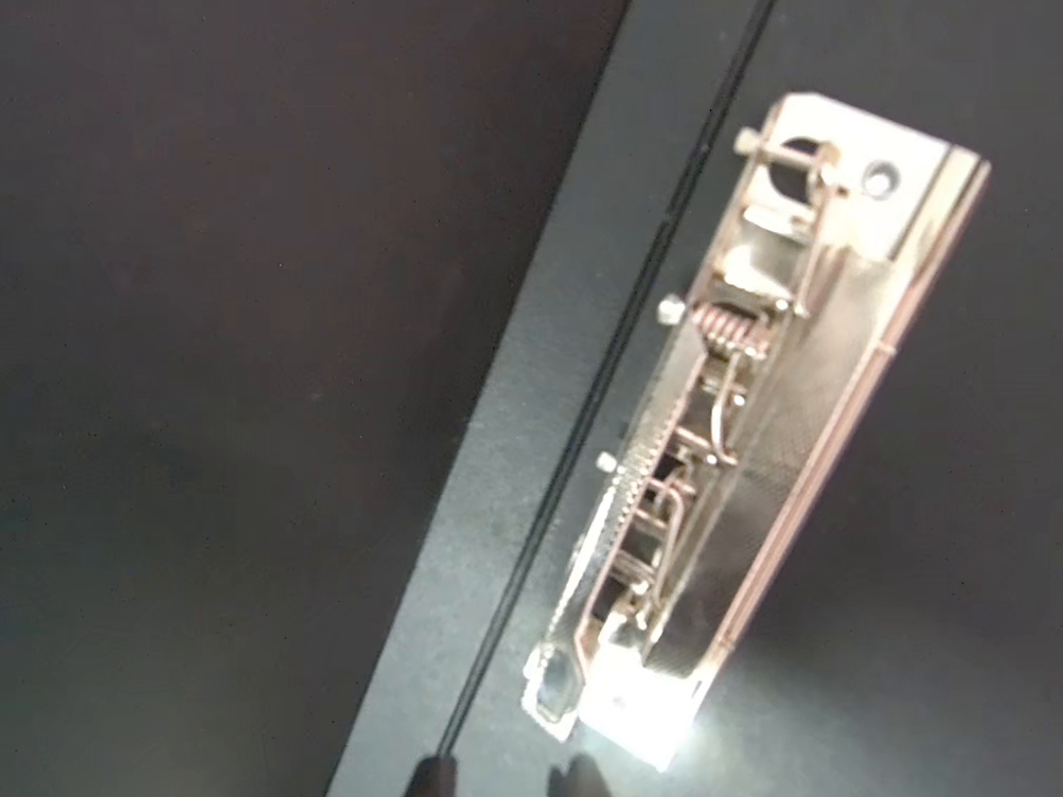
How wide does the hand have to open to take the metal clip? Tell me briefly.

About 3 centimetres, judging by the image.

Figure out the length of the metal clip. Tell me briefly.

Around 10 centimetres, longest side.

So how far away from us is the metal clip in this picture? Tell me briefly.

10 centimetres or so.

